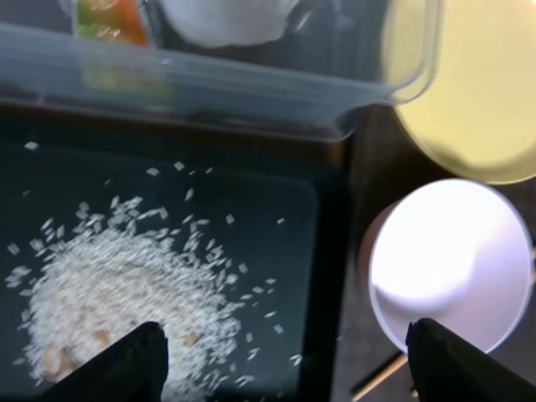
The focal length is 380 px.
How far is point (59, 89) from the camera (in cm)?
22.5
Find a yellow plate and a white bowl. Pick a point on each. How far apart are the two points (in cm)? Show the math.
Yellow plate: at (495, 121), depth ≈ 29.9 cm
White bowl: at (446, 248), depth ≈ 28.4 cm
Offset in the image plane ≈ 11.0 cm
Depth offset = 29.9 - 28.4 = 1.5 cm
Total distance = √(offset in the image plane² + depth offset²) = √(11.0² + 1.5²) = 11.1 cm
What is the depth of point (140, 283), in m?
0.237
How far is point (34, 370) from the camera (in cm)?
22.6
